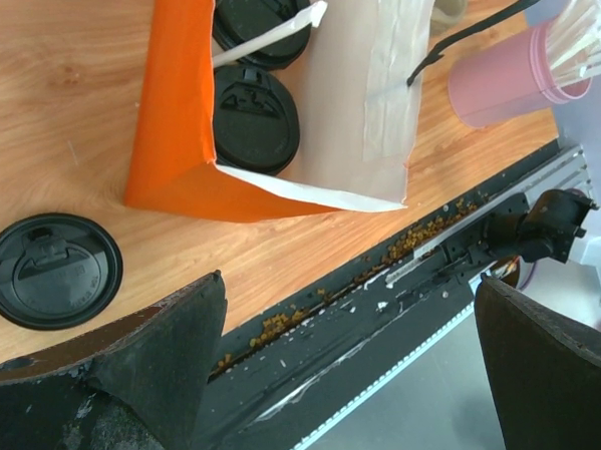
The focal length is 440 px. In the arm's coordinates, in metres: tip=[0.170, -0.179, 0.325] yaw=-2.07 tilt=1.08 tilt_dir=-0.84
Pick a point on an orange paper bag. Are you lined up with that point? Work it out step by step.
Orange paper bag: pixel (344, 173)
Where the gripper would land, going straight down: (174, 271)
Error right in the picture ≈ 0.069 m
Error up in the picture ≈ 0.068 m
Picture right, in the arm's axes = (cos(yaw), sin(yaw)) = (cos(-2.07), sin(-2.07)) = (-0.479, -0.878)
Picture up, in the arm's axes = (-sin(yaw), cos(yaw)) = (0.878, -0.479)
Move = error right × picture right + error up × picture up = 0.069 × (-0.479, -0.878) + 0.068 × (0.878, -0.479) = (0.027, -0.093) m
Goal = tip + move = (0.170, -0.179) + (0.027, -0.093) = (0.197, -0.272) m
Length of the move = √(0.027² + (-0.093)²) = 0.097 m
Lined up (within 0.02 m)? 0.097 ≥ 0.02, so no
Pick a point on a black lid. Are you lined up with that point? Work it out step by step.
Black lid: pixel (52, 262)
Where the gripper would land, going straight down: (174, 271)
Error right in the picture ≈ -0.097 m
Error up in the picture ≈ 0.006 m
Picture right, in the arm's axes = (cos(yaw), sin(yaw)) = (cos(-2.07), sin(-2.07)) = (-0.479, -0.878)
Picture up, in the arm's axes = (-sin(yaw), cos(yaw)) = (0.878, -0.479)
Move = error right × picture right + error up × picture up = -0.097 × (-0.479, -0.878) + 0.006 × (0.878, -0.479) = (0.052, 0.082) m
Goal = tip + move = (0.170, -0.179) + (0.052, 0.082) = (0.222, -0.097) m
Length of the move = √(0.052² + 0.082²) = 0.097 m
Lined up (within 0.02 m)? 0.097 ≥ 0.02, so no
